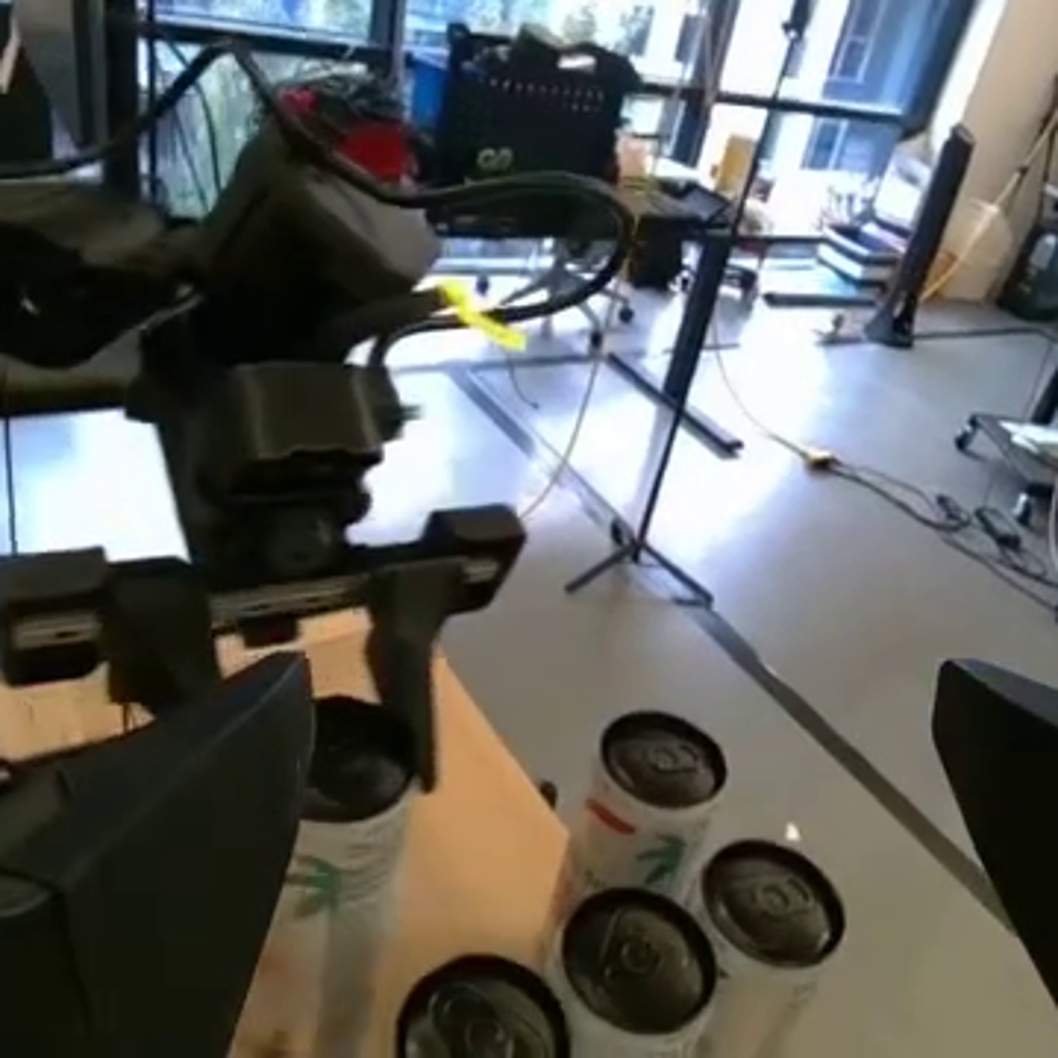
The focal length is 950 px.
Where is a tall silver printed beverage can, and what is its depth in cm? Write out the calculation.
Pixel: (630, 959)
Edges: (551, 972), (715, 972)
Size in pixels = 715 − 551 = 164 px
Actual size ≈ 5.6 cm
Distance from the camera = focal length × actual size ÷ size in pixels = 950 × 5.6 ÷ 164 = 32.4 cm
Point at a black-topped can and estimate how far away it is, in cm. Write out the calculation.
Pixel: (765, 900)
Edges: (715, 949), (839, 949)
Size in pixels = 839 − 715 = 124 px
Actual size ≈ 4.5 cm
Distance from the camera = focal length × actual size ÷ size in pixels = 950 × 4.5 ÷ 124 = 34.5 cm
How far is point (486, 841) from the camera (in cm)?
53.2
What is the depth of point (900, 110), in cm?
501.4
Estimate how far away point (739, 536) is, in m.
2.875
